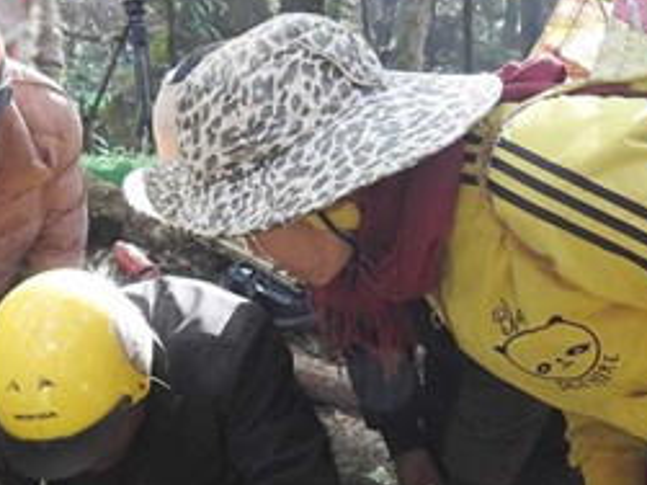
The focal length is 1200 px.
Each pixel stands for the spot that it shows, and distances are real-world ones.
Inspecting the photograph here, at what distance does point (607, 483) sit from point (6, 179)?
1.66 m

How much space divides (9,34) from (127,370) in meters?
2.33

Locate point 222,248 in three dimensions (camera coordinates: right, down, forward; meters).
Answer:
(-0.47, 0.03, 5.57)

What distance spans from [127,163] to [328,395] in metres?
3.09

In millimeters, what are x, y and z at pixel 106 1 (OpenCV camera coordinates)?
(-4065, -4547, 22373)

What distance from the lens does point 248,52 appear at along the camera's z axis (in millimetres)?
1834

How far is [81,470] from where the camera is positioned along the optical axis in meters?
2.19

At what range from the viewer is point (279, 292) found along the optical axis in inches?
201

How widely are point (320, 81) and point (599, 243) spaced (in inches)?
19.3

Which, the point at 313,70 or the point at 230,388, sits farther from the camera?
the point at 230,388

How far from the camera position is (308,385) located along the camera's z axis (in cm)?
467

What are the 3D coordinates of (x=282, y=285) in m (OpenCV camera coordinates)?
(-0.18, 0.18, 5.24)

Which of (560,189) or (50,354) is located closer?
(560,189)

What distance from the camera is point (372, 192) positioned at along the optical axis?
1824 millimetres

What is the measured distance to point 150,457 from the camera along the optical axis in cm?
244

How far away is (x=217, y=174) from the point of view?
6.10 ft

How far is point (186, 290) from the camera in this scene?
2.54 meters

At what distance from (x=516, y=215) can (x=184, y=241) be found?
13.4 feet

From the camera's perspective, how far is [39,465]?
2.17 metres

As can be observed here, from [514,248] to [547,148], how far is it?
179mm

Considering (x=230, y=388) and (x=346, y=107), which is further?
(x=230, y=388)
